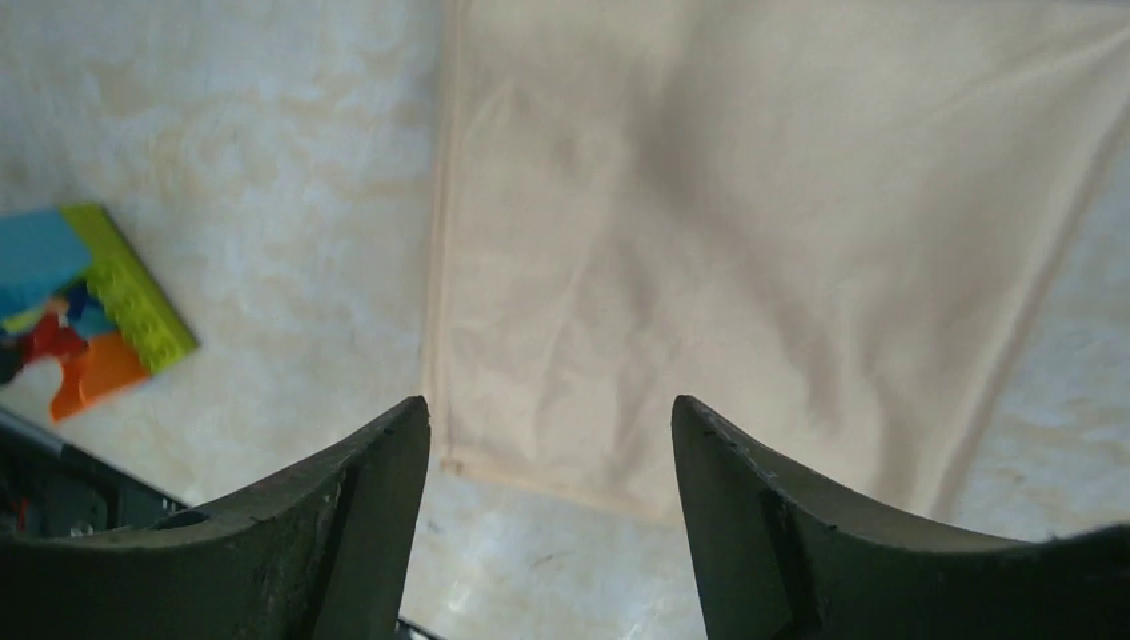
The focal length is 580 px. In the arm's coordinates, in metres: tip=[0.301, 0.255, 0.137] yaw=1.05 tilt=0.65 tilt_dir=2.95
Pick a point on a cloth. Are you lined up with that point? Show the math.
Cloth: at (766, 187)
Spot straight below the gripper: (618, 302)
Error right in the image ≈ 0.060 m
Error up in the image ≈ 0.052 m
Image right, in the arm's axes = (cos(yaw), sin(yaw)) = (cos(1.05), sin(1.05)) = (0.498, 0.867)
Image up, in the arm's axes = (-sin(yaw), cos(yaw)) = (-0.867, 0.498)
Move = error right × image right + error up × image up = 0.060 × (0.498, 0.867) + 0.052 × (-0.867, 0.498) = (-0.015, 0.078) m
New position = tip + move = (0.301, 0.255) + (-0.015, 0.078) = (0.286, 0.333) m
Length of the move = √((-0.015)² + 0.078²) = 0.079 m
Lined up (within 0.02 m)? 0.079 ≥ 0.02, so no
